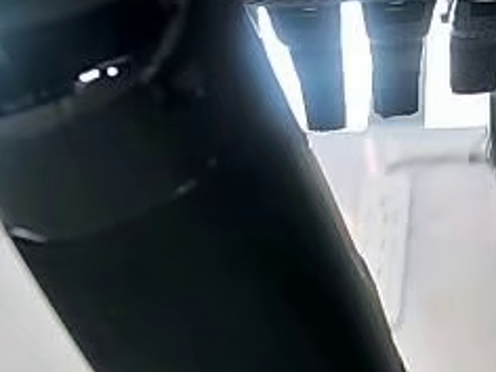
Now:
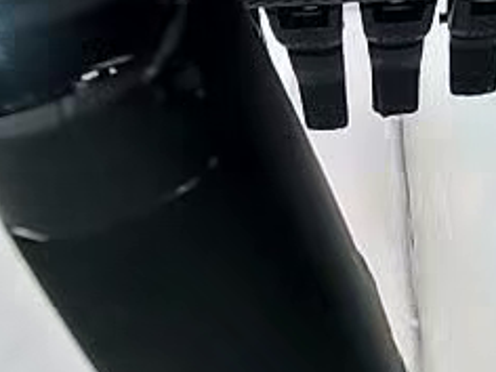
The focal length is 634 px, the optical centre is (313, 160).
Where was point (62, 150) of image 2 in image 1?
on the gripper
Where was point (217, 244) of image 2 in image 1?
on the gripper
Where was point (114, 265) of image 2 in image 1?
on the gripper
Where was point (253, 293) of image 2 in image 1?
on the gripper
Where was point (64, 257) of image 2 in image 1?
on the gripper
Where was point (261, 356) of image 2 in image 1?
on the gripper
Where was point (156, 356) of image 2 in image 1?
on the gripper
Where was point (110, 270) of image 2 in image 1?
on the gripper
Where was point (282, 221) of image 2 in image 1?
on the gripper
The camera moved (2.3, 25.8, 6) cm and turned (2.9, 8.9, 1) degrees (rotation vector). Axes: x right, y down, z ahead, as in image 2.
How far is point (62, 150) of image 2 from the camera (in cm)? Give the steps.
Same point in image 1: it moves with the camera, so can't triangulate
Depth ~ 5.5 cm
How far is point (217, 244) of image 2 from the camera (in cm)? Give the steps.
Same point in image 1: it moves with the camera, so can't triangulate
Depth ~ 6.2 cm
